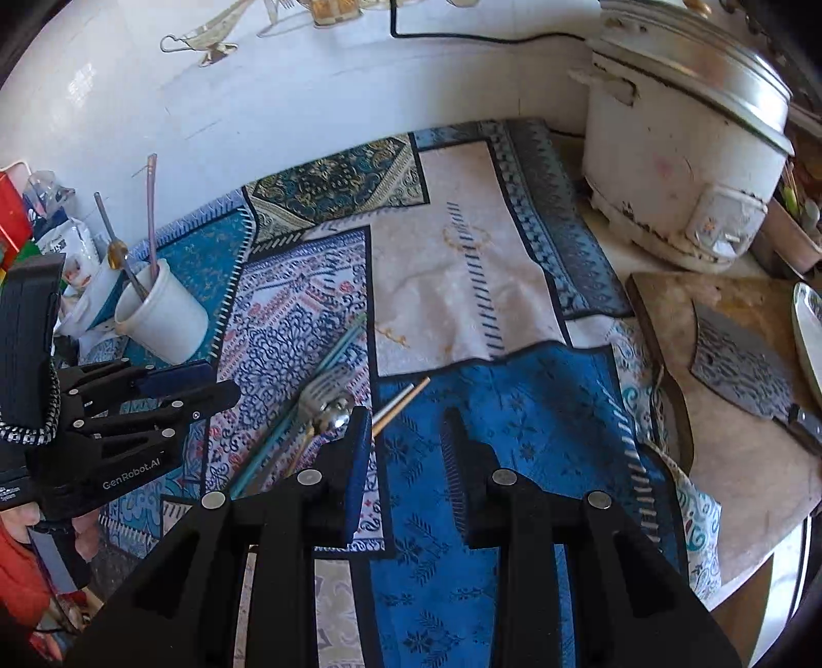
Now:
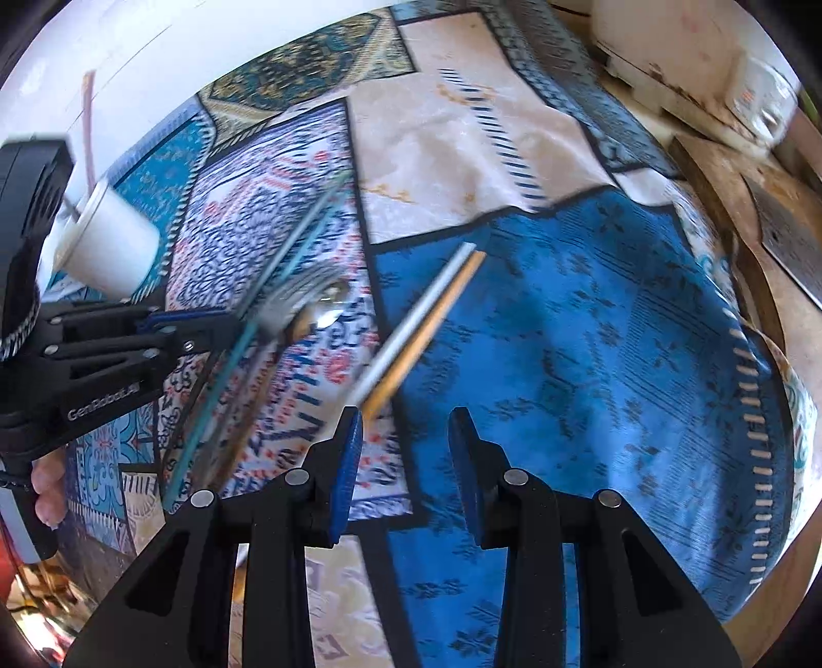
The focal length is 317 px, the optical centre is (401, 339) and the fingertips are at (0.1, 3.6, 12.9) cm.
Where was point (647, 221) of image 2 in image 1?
[572, 371]
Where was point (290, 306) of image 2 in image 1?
[318, 405]
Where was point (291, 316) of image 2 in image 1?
[319, 415]
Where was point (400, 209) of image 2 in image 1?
[399, 351]
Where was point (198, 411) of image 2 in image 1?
[242, 469]
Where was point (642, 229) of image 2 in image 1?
[567, 377]
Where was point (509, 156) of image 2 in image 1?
[485, 308]
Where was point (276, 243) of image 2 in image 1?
[309, 359]
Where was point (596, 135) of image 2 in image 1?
[558, 287]
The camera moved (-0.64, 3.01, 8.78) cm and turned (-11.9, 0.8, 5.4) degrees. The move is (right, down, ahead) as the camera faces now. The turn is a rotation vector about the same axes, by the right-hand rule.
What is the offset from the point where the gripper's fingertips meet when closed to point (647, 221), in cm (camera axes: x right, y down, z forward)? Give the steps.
In image 1: (572, 371)
Lens distortion: too large to triangulate
Depth ≈ 12.1 cm
Right of the camera ≈ 13.0 cm
Down from the camera ≈ -6.3 cm
From the fingertips = (right, down, depth) − fingertips = (13.0, -6.3, 12.1) − (0.1, 3.6, 12.9) = (12.9, -9.9, -0.8) cm
Would closing now pinch that exact spot? no
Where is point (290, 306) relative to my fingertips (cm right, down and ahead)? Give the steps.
In image 1: (318, 405)
Lens distortion: too large to triangulate
Depth ≈ 14.8 cm
Right of the camera ≈ -5.5 cm
Down from the camera ≈ -1.6 cm
From the fingertips = (right, down, depth) − fingertips = (-5.5, -1.6, 14.8) − (0.1, 3.6, 12.9) = (-5.6, -5.2, 1.9) cm
Would closing now pinch that exact spot? no
